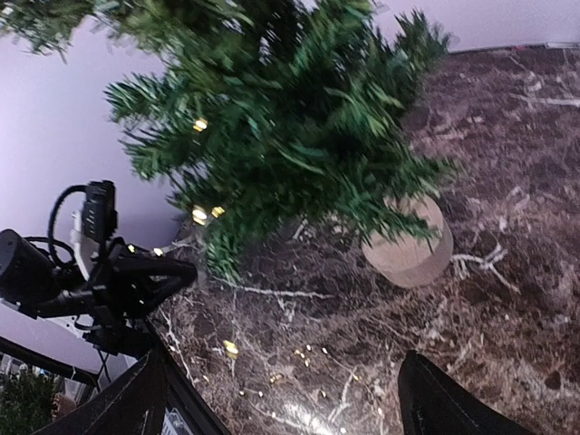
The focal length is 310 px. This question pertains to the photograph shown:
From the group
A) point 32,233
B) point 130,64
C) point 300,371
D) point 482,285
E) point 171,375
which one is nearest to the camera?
point 482,285

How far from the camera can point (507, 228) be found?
26.6 centimetres

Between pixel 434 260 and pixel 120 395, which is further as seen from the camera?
pixel 434 260

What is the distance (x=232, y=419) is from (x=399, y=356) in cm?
25.2

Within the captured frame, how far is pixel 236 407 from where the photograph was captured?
37.9 centimetres

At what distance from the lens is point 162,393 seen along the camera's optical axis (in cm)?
9.2

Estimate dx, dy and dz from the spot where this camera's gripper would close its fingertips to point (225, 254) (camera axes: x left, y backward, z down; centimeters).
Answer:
(3.8, -10.8, -2.8)

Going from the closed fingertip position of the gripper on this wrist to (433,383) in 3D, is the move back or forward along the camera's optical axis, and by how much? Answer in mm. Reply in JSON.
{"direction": "back", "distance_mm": 21}

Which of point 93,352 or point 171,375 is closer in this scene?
point 171,375

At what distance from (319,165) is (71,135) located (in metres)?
0.742

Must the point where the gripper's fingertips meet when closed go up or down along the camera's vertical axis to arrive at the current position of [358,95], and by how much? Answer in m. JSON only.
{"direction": "up", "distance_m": 0.103}

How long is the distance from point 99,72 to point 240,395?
0.781 metres

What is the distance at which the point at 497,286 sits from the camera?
0.813ft

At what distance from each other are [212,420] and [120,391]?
1.364ft

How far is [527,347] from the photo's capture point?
20.0 cm

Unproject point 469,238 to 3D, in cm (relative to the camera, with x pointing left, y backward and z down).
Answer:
(-20.3, -29.4, 2.2)

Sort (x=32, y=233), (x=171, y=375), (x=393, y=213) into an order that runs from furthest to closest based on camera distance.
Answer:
(x=32, y=233) → (x=171, y=375) → (x=393, y=213)

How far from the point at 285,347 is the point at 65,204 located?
2.068 ft

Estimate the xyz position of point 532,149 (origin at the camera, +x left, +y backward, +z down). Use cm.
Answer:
(-29.6, -27.8, -8.1)

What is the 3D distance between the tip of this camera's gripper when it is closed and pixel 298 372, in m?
0.293

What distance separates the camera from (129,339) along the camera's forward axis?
1.846 ft

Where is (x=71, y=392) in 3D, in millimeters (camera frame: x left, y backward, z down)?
(737, -795, 611)

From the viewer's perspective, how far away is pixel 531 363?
190 mm

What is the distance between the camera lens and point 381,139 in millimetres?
130

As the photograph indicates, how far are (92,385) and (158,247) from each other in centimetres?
46.3

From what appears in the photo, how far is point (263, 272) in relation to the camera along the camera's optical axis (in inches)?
19.28

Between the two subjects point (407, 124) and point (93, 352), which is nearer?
point (407, 124)
